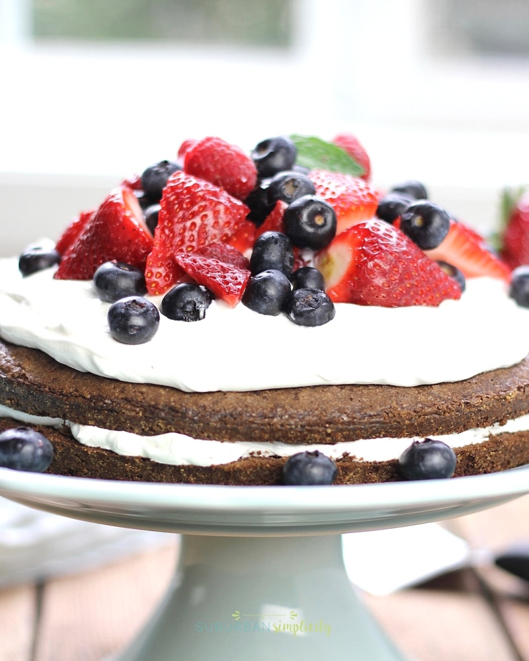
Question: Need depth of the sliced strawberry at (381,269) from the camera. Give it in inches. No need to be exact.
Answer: 14 inches

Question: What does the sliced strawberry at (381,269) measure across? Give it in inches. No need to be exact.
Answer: 1 inch

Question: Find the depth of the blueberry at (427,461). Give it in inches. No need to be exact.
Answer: 13 inches

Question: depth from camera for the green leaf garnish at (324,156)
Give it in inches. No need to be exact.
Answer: 17 inches

